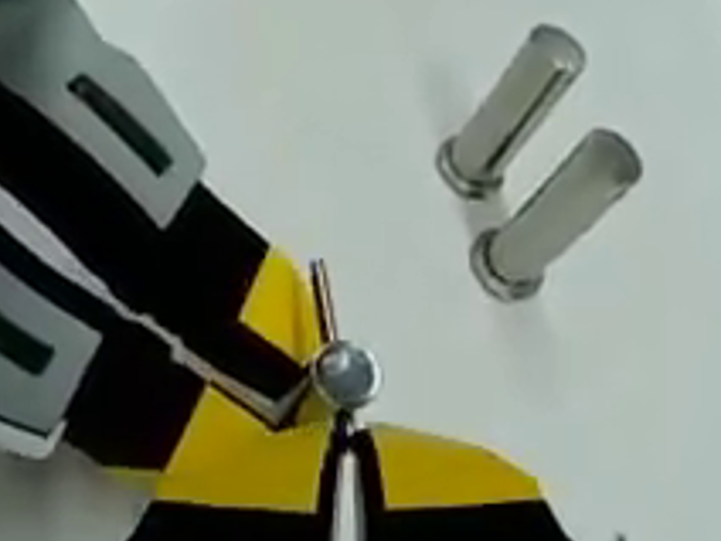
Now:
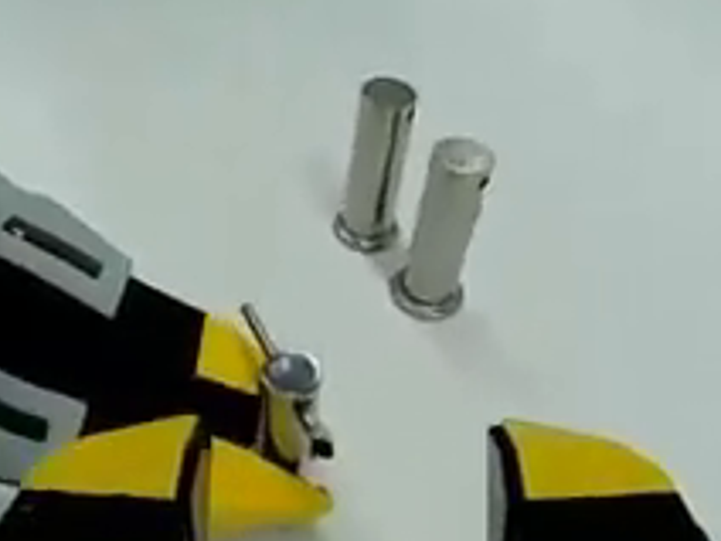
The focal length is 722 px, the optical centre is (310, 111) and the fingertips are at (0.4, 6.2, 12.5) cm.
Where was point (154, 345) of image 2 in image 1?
[200, 272]
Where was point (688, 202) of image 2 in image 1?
out of view
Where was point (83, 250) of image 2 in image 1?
[154, 136]
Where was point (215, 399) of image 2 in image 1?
[247, 353]
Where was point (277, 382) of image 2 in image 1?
[329, 383]
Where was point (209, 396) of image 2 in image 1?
[242, 347]
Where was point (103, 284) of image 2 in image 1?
[166, 184]
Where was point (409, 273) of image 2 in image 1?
[497, 239]
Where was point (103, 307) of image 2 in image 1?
[157, 215]
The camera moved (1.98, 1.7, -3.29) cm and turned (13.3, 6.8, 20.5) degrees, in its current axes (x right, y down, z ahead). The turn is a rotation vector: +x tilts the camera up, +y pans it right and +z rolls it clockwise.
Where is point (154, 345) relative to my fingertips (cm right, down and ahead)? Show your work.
Match in image 1: (200, 272)
Lens distortion: large, but it mostly cancels out here
Corrected for the turn = (200, 272) rotated by (-13.3, -6.8, -20.5) degrees = (201, 513)
Shift in y = 513 − 345 = 168 px
Pixels from centre = 513 − 111 = 402 px
Depth = (focal length × move down − pixels from centre × move ahead) ÷ shift = (722 × 1.7 − 402 × (-3.29)) ÷ 168 = (1227.4 − (-1322.58)) ÷ 168 = 2549.98 ÷ 168 = 15.2 cm
Right of the camera ≈ -3.5 cm
Down from the camera ≈ 5.2 cm
From the fingertips = (right, down, depth) − fingertips = (-3.5, 5.2, 15.2) − (0.4, 6.2, 12.5) = (-3.9, -1.0, 2.7) cm
Between the fingers? no
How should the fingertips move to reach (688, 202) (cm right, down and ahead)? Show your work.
Match in image 1: out of view, so can't triangulate
Depth by eye ≈ 31.0 cm
Right of the camera ≈ 18.1 cm
Down from the camera ≈ 4.4 cm
From the fingertips = (right, down, depth) − fingertips = (18.1, 4.4, 31.0) − (0.4, 6.2, 12.5) = (17.7, -1.8, 18.5) cm
Between the fingers? no
